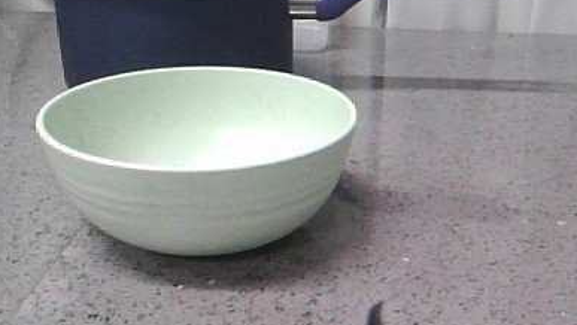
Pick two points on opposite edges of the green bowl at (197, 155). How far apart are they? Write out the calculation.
Physical size ≈ 11.7 cm
Opposite edges: (49, 161), (346, 161)
Size in pixels = 346 - 49 = 297 px
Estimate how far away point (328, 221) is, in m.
0.352
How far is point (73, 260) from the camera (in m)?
0.312
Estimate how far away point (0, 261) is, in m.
0.308
